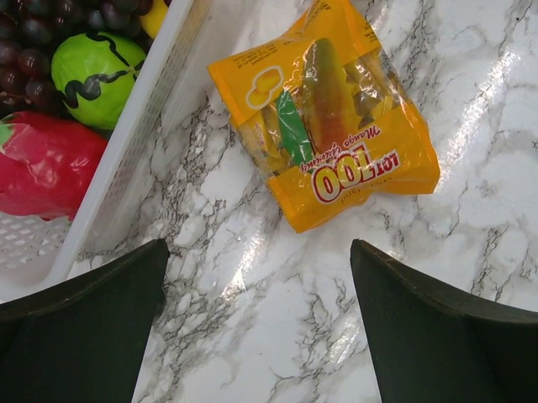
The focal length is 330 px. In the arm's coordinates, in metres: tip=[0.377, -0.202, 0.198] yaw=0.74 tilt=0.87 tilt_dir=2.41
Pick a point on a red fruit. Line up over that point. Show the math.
Red fruit: pixel (42, 164)
Where the gripper would land: (287, 222)
Gap right in the image ≈ -0.182 m
Gap up in the image ≈ 0.051 m
Image right, in the arm's axes = (cos(yaw), sin(yaw)) = (cos(0.74), sin(0.74)) = (0.738, 0.674)
Image up, in the arm's axes = (-sin(yaw), cos(yaw)) = (-0.674, 0.738)
Move = gap right × image right + gap up × image up = -0.182 × (0.738, 0.674) + 0.051 × (-0.674, 0.738) = (-0.169, -0.085) m
New position = tip + move = (0.377, -0.202) + (-0.169, -0.085) = (0.208, -0.287) m
Length of the move = √((-0.169)² + (-0.085)²) = 0.189 m
Lined up before the move (within 0.02 m)? 0.189 ≥ 0.02, so no
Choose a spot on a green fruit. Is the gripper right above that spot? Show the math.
Green fruit: pixel (97, 75)
Where the gripper would land: (287, 222)
Gap right in the image ≈ -0.137 m
Gap up in the image ≈ 0.117 m
Image right, in the arm's axes = (cos(yaw), sin(yaw)) = (cos(0.74), sin(0.74)) = (0.738, 0.674)
Image up, in the arm's axes = (-sin(yaw), cos(yaw)) = (-0.674, 0.738)
Move = gap right × image right + gap up × image up = -0.137 × (0.738, 0.674) + 0.117 × (-0.674, 0.738) = (-0.180, -0.006) m
New position = tip + move = (0.377, -0.202) + (-0.180, -0.006) = (0.197, -0.208) m
Length of the move = √((-0.180)² + (-0.006)²) = 0.180 m
Lined up (within 0.02 m)? 0.180 ≥ 0.02, so no
